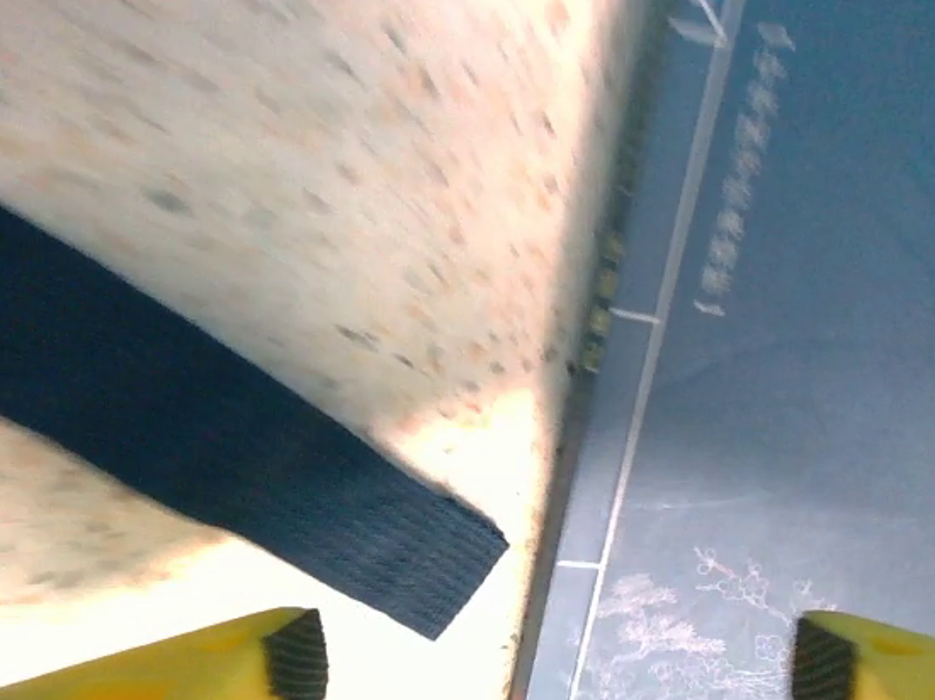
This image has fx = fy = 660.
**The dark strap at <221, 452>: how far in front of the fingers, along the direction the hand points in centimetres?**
About 2.0 centimetres.

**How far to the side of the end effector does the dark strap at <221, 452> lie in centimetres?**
For the dark strap at <221, 452>: 5.2 centimetres to the left.

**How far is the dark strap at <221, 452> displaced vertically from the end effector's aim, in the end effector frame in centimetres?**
Roughly 1.8 centimetres up.

